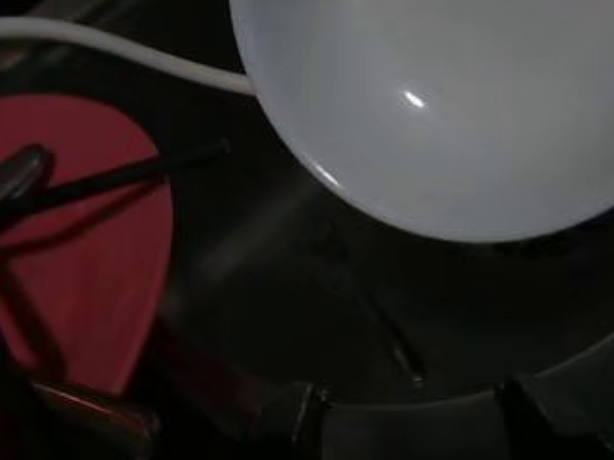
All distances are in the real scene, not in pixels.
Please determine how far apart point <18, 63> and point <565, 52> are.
Straight line: 29.5 centimetres.

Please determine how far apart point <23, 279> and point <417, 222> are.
Straight line: 11.8 centimetres.

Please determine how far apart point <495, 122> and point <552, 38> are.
Straight line: 2.7 centimetres.

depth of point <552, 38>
The camera is 20.7 centimetres from point <552, 38>.

